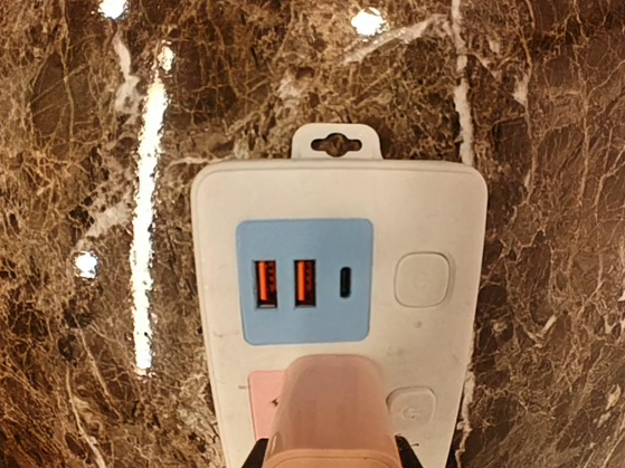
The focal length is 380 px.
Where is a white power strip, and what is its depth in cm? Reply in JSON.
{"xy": [424, 207], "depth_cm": 9.6}
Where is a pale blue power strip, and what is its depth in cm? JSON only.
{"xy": [337, 244], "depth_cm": 9.6}
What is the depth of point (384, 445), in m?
0.07
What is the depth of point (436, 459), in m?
0.12
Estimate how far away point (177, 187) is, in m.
0.12
